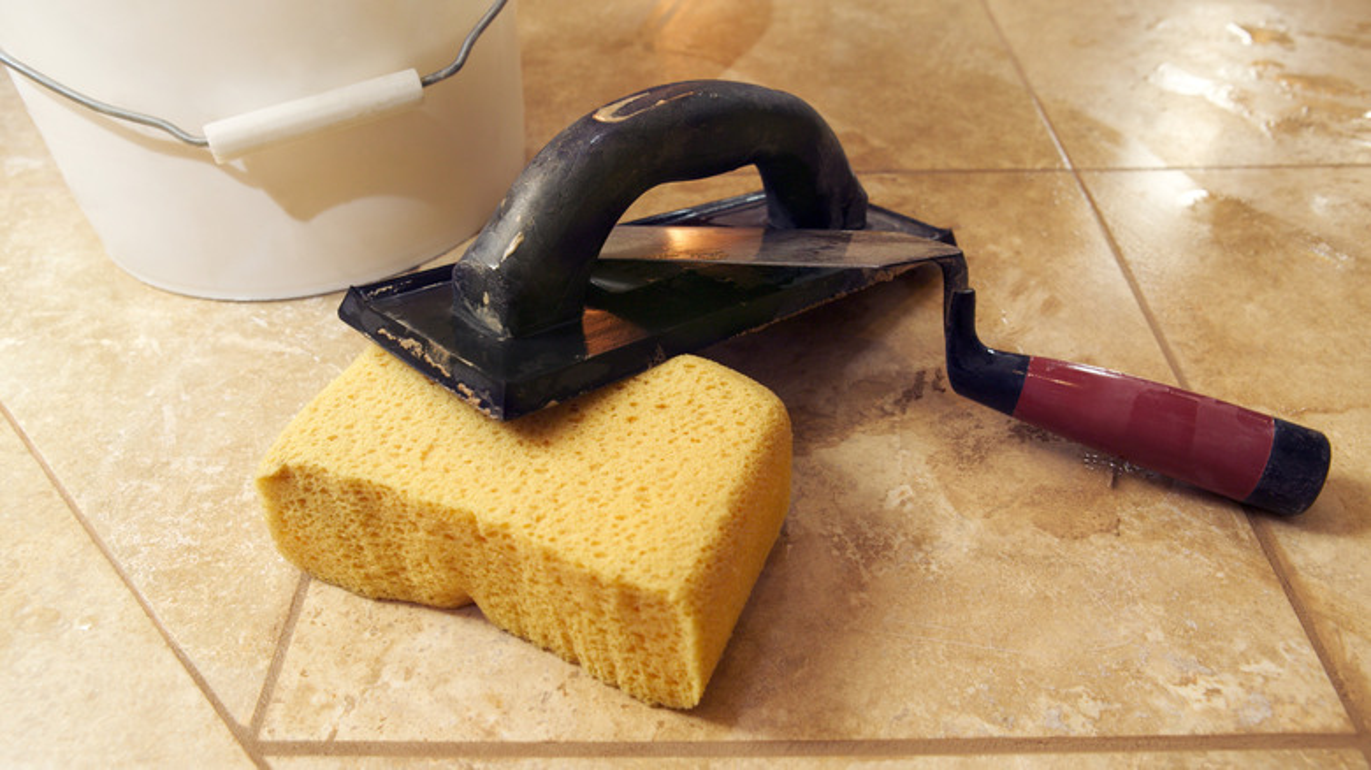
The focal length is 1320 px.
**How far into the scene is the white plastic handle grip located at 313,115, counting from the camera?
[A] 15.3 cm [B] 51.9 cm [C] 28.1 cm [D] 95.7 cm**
B

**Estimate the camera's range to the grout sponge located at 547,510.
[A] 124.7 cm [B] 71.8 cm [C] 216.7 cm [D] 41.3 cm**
D

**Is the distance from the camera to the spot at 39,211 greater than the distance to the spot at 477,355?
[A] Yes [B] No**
A

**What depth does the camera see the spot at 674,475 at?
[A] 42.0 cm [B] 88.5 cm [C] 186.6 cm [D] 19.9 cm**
A

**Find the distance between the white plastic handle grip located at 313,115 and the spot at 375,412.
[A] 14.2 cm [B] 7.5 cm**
A

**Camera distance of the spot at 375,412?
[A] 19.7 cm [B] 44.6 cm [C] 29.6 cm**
B

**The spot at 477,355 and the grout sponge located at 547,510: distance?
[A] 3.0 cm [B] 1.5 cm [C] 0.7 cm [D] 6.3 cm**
D

